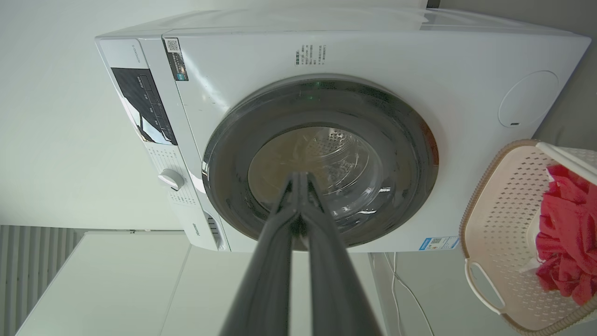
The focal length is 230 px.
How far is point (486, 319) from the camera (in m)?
0.64
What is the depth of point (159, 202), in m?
1.41
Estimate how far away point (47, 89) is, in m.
0.95
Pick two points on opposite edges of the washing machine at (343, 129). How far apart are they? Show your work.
Physical size ≈ 81.5 cm
Opposite edges: (133, 128), (535, 130)
Apparent size = √((535 - 133)² + (130 - 128)²) = 402 px
